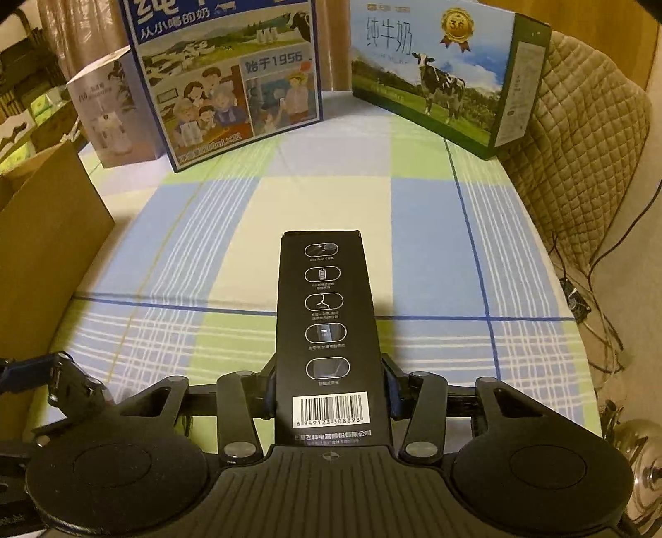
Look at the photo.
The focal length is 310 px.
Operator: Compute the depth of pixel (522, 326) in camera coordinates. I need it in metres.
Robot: It's roughly 0.209 metres from the lens.
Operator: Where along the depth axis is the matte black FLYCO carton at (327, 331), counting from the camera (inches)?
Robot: Approximately 4.6 inches.
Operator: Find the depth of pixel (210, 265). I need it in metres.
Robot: 0.260 metres from the camera.
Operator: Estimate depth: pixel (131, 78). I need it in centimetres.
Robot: Approximately 27.5 centimetres.
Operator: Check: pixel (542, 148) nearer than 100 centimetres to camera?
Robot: Yes.
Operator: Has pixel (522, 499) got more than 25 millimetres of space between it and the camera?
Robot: Yes.
